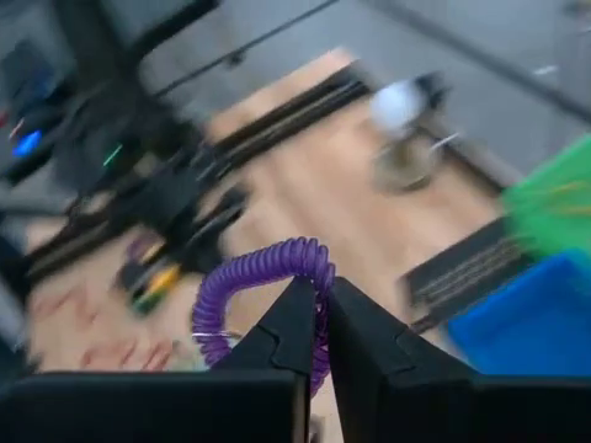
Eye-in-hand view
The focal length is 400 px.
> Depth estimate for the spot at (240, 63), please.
250.6 cm
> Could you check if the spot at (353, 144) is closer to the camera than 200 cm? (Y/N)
Y
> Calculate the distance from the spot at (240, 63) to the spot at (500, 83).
148.9 cm
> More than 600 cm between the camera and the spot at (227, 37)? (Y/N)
N
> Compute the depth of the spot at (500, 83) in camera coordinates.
188.9 cm
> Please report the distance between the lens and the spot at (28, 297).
69.1 cm
